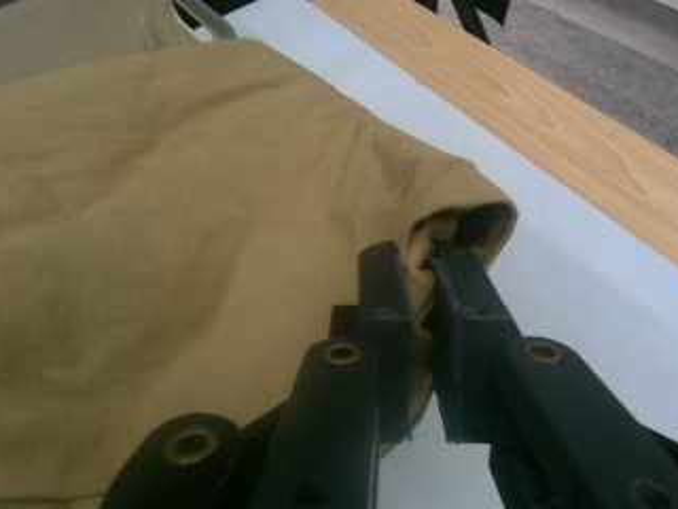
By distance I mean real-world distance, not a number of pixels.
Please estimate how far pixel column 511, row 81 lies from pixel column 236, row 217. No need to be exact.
~311 millimetres
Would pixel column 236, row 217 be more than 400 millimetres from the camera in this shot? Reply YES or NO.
NO
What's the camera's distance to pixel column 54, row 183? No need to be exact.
~161 millimetres
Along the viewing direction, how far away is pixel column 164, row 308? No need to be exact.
~151 millimetres
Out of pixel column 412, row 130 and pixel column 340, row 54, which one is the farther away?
pixel column 340, row 54
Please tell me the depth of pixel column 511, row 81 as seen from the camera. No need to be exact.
~382 millimetres
